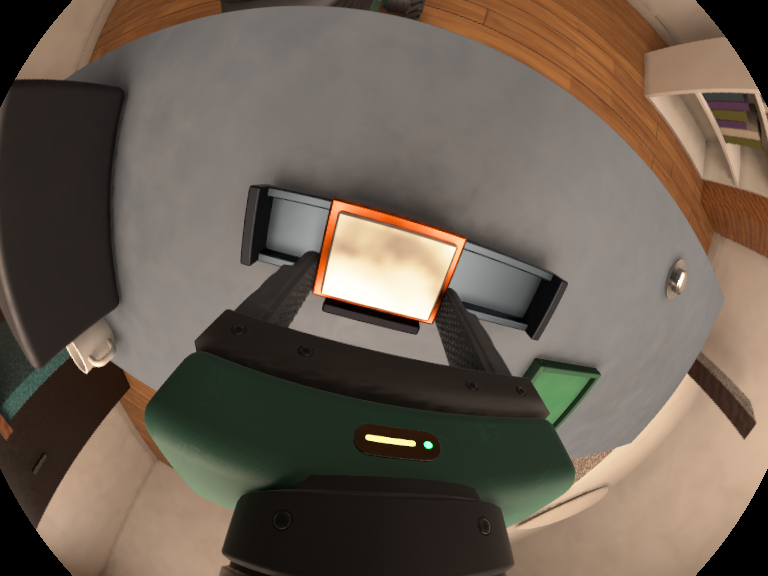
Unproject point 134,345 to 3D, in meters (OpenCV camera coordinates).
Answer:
(-0.401, 0.092, 0.263)

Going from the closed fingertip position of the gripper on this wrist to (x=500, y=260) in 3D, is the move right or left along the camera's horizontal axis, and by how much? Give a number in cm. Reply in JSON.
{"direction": "right", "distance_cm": 9.4}

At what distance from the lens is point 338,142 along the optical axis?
174mm

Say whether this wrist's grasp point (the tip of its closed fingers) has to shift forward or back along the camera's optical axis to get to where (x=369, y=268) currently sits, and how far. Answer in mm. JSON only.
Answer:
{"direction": "back", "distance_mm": 29}

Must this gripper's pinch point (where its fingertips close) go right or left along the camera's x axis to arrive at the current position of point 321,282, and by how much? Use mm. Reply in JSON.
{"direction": "left", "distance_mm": 39}

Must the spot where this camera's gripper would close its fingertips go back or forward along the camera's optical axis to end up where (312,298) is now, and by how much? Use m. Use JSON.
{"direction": "forward", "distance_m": 0.041}

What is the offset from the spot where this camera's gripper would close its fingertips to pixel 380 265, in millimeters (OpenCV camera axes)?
(1, -11, -30)

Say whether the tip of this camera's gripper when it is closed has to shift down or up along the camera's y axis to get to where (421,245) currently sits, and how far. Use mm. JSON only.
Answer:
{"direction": "up", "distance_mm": 23}

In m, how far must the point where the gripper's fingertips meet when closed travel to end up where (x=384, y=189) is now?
0.07

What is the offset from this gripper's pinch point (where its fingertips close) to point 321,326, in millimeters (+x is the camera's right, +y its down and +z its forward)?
(-57, 40, 53)

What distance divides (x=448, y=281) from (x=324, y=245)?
8.5cm

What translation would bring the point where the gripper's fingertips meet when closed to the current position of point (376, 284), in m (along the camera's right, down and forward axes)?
(-0.001, 0.000, -0.025)

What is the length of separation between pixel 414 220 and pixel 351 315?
75 mm

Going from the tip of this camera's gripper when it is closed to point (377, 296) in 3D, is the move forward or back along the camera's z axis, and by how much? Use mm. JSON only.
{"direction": "back", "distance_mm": 21}

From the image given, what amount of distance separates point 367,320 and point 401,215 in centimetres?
7.3

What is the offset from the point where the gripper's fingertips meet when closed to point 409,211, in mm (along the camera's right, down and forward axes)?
(24, -58, 10)

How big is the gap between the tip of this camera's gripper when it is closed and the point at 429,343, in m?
0.10

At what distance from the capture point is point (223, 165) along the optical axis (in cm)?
17.6

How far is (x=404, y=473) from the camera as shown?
0.132 feet

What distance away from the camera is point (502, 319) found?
0.675ft
